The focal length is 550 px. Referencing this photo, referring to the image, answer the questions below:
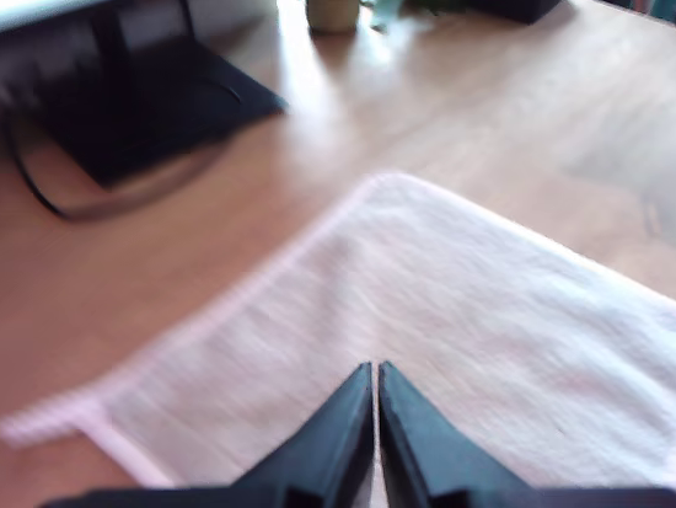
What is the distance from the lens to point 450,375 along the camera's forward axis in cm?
31.7

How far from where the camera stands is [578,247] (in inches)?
15.40

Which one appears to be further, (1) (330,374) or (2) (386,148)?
(2) (386,148)

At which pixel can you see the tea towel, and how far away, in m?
(446, 327), 0.340 m

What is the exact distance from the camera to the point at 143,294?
14.06 inches

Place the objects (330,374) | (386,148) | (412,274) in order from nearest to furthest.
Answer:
(330,374)
(412,274)
(386,148)

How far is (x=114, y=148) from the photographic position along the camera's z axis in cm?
45.4

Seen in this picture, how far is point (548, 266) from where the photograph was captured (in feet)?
1.240

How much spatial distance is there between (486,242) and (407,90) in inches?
8.37

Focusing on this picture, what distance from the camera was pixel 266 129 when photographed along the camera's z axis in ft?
1.606

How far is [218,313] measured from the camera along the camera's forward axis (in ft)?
1.139

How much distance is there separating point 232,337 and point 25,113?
311 millimetres

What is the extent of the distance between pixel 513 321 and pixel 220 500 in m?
0.313

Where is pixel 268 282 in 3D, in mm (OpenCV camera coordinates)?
(-45, 19, 365)

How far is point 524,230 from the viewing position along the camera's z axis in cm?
40.3

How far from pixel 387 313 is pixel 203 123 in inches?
9.69

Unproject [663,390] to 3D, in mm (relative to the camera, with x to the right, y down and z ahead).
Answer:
(185, 78, 312)
